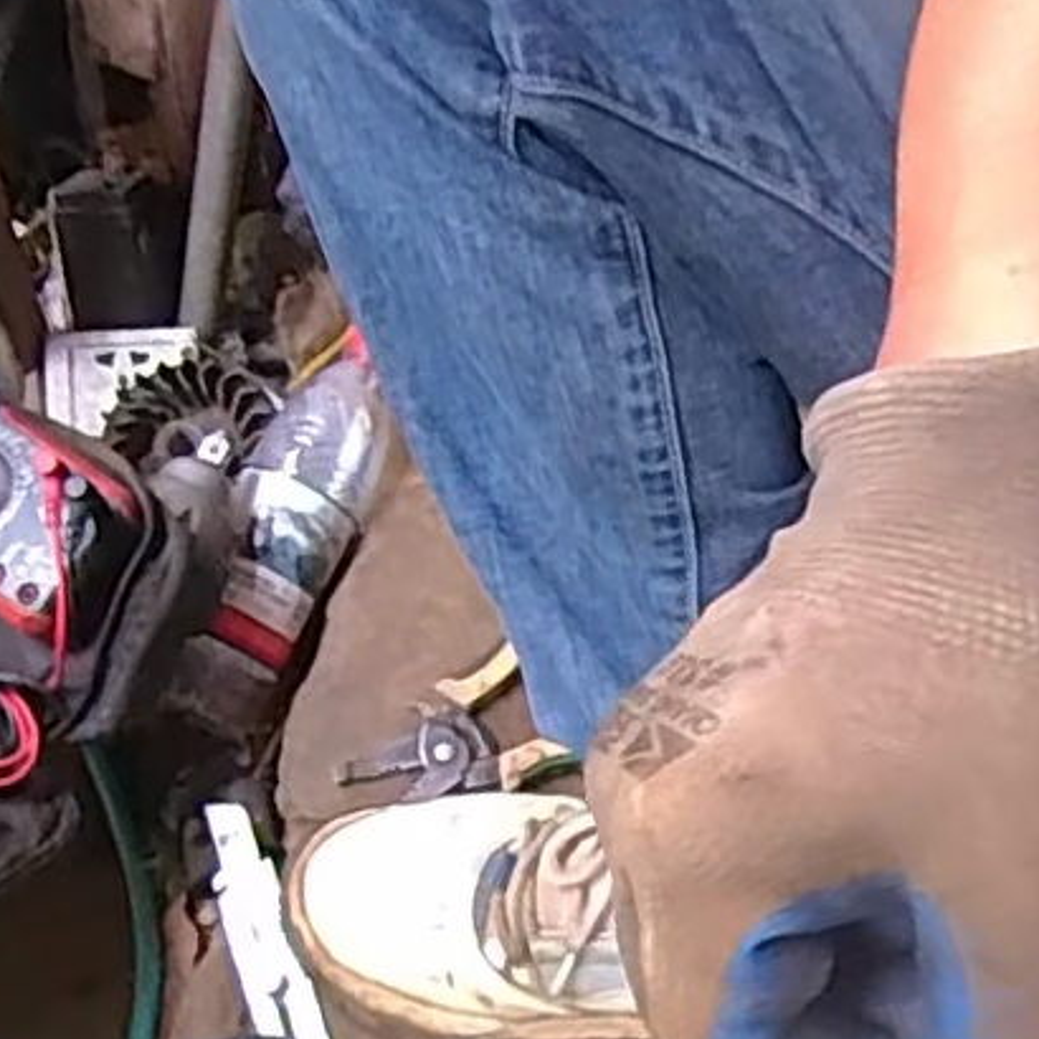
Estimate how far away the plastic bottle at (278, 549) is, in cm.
70.9
